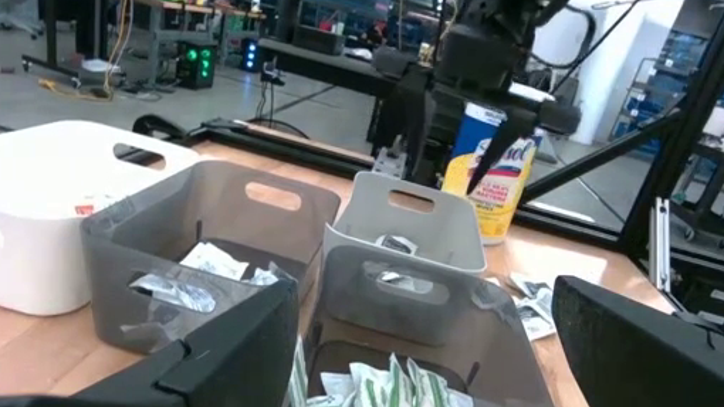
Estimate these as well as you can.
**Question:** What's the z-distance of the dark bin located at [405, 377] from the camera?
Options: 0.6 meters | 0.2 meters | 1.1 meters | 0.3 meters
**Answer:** 0.3 meters

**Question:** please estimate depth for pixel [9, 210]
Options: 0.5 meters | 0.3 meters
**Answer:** 0.3 meters

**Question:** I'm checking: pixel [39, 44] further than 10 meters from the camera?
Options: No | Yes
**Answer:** No

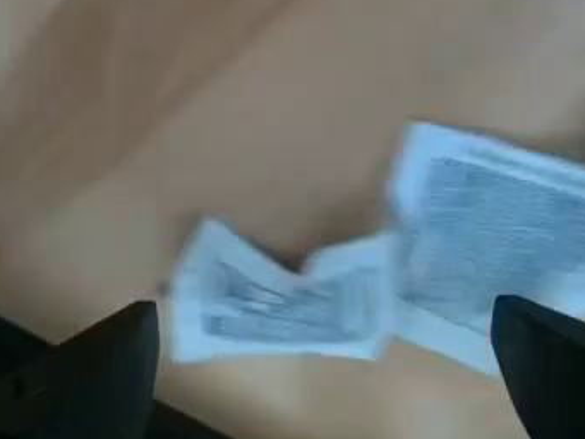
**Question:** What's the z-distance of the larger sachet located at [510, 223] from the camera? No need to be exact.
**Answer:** 0.1 meters

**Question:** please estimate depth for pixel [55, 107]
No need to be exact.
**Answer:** 0.1 meters

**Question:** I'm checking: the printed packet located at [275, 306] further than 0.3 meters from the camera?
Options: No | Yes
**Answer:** No

